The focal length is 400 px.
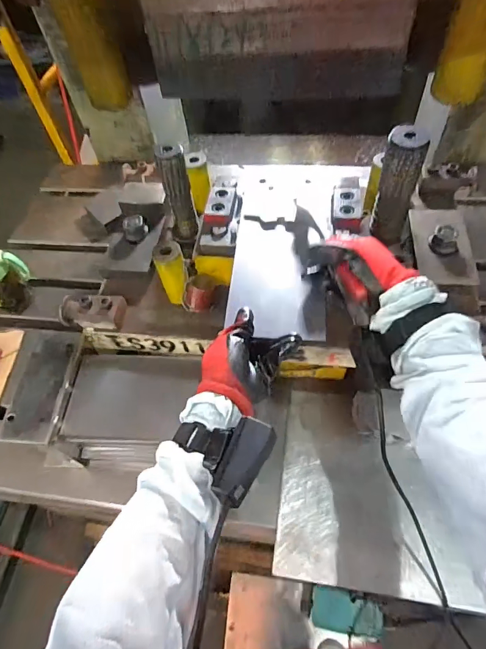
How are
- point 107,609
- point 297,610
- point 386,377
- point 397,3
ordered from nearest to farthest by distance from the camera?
point 107,609 < point 397,3 < point 386,377 < point 297,610

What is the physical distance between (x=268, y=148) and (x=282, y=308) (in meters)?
1.112

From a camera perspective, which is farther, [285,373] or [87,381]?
[285,373]

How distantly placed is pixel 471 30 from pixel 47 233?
2.838 ft

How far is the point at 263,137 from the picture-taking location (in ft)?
4.790

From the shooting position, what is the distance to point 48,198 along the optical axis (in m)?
0.985

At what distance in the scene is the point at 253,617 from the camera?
3.853 feet

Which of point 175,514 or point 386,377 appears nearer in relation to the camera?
point 175,514

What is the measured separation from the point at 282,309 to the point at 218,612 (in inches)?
44.34

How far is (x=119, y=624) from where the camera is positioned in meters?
0.269

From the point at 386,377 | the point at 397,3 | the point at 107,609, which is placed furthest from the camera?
the point at 386,377

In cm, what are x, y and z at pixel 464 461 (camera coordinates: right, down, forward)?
(16.1, 10.0, 29.0)

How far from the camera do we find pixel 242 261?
528mm

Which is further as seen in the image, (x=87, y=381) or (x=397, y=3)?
(x=87, y=381)

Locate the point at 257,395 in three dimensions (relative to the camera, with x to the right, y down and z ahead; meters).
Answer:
(0.016, 0.075, 0.425)

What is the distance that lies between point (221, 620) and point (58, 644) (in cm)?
115.3

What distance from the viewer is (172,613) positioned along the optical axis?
0.947 feet

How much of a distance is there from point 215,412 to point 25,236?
745 millimetres

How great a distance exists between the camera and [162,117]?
1106 millimetres

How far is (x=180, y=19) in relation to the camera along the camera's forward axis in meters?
0.334

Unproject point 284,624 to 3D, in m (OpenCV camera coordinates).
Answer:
(0.119, 0.852, 1.133)

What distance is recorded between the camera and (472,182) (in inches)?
26.50

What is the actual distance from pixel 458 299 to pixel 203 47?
45.5 cm
